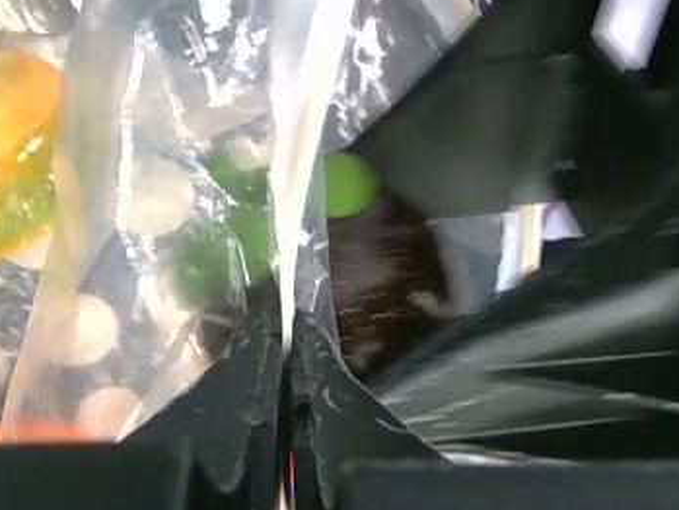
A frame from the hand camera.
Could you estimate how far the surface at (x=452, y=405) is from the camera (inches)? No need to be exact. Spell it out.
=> Six inches
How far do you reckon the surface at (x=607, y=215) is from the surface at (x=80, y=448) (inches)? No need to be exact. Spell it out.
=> Seven inches
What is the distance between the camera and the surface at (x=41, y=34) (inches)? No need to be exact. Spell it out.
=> Eleven inches
